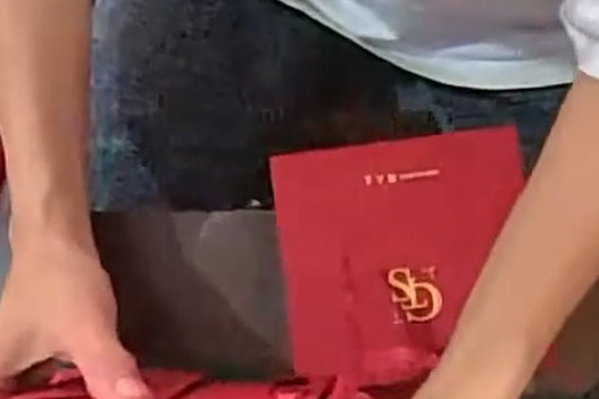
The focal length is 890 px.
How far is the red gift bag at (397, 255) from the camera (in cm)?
49.1
